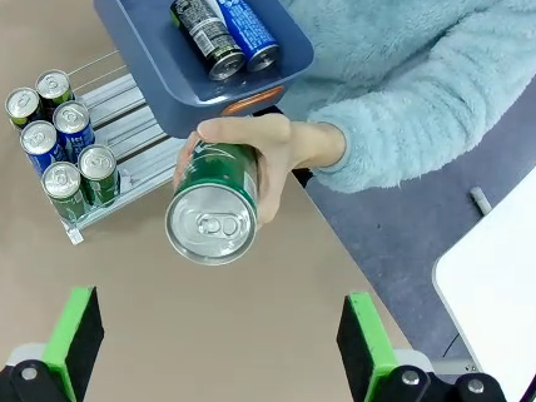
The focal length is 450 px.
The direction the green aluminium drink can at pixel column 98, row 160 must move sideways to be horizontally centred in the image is right.
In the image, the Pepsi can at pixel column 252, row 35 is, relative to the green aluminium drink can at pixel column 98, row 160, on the right.
